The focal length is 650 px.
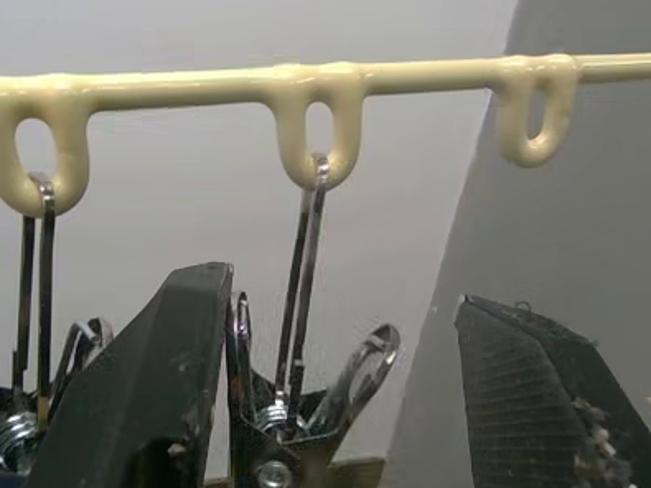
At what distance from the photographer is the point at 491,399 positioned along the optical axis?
8.9 cm

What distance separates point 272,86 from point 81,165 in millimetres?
37

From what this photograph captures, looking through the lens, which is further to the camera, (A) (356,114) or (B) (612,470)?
(A) (356,114)

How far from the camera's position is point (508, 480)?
80 mm

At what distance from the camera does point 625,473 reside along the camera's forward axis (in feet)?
0.210

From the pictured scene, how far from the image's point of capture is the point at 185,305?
0.082 metres

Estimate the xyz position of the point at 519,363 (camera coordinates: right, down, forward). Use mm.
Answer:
(25, 16, 85)

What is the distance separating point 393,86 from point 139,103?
0.049 m

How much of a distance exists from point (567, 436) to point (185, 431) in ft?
0.135

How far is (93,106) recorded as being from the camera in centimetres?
11.2

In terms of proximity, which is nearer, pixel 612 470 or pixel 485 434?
pixel 612 470

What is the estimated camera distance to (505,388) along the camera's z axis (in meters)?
0.086

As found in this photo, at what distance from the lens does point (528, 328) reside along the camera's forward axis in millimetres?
87

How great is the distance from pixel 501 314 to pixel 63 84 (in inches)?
3.19

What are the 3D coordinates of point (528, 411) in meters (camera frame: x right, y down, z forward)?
(0.025, 0.020, 0.079)

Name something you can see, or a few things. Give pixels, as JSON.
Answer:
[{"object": "metal clip", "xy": [285, 421]}]

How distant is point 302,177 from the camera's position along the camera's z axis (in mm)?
143
